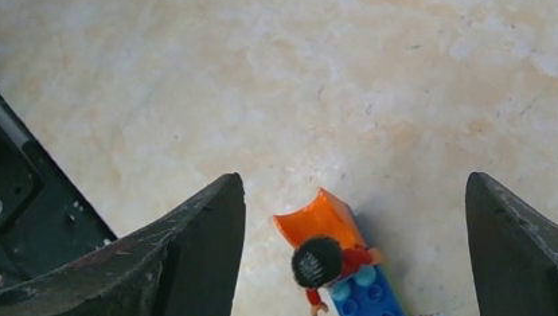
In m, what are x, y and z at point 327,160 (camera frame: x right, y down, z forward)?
(0.033, 0.001, 0.382)

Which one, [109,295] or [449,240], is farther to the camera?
[449,240]

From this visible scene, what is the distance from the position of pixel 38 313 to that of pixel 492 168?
1.001 ft

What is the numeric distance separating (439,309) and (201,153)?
19.7 cm

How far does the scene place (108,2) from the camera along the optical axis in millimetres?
514

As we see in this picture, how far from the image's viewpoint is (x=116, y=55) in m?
0.491

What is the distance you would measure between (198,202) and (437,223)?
0.799 feet

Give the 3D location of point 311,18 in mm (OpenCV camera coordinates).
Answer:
(24, -102, 420)

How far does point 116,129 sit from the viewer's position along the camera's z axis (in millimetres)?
467

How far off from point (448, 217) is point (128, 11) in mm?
319

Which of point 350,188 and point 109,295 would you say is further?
point 350,188

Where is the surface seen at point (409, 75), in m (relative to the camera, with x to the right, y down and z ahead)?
(0.086, -0.054, 0.373)

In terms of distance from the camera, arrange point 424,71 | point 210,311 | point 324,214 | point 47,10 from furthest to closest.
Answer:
point 47,10, point 424,71, point 324,214, point 210,311

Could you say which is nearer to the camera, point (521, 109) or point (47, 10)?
point (521, 109)

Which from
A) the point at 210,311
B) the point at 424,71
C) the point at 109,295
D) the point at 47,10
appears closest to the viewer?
the point at 109,295

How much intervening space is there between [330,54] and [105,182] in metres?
0.192

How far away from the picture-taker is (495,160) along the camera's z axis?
1.094ft

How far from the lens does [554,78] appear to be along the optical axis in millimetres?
330

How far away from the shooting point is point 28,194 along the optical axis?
473 millimetres

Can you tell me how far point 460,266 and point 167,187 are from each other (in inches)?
8.35

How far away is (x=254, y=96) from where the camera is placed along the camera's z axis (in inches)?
16.56

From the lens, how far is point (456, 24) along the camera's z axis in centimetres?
36.8

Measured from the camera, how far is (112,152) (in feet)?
1.515
